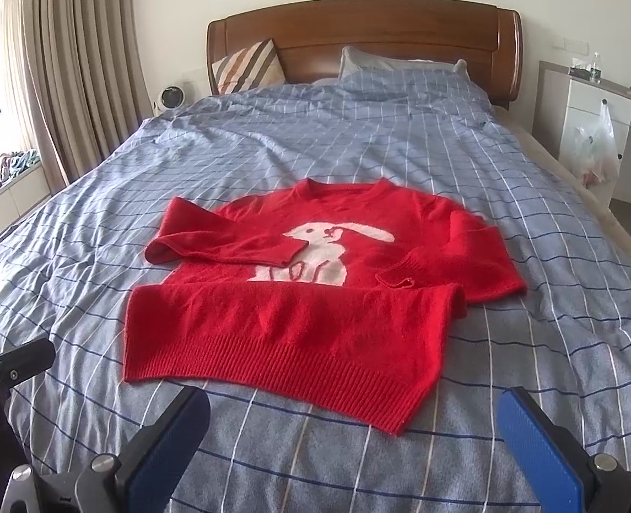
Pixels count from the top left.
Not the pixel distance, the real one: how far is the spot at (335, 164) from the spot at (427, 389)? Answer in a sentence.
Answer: That's roughly 20.5 inches.
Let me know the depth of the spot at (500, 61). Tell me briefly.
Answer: About 53.9 inches from the camera.
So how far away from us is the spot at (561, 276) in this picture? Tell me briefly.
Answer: Looks like 13.0 inches.
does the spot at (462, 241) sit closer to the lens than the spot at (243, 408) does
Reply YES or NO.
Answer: NO
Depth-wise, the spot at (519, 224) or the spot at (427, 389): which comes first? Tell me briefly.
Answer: The spot at (427, 389), I think.
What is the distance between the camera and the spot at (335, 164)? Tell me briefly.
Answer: 26.5 inches.
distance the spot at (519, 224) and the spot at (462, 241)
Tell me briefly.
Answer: 5.2 inches or so.
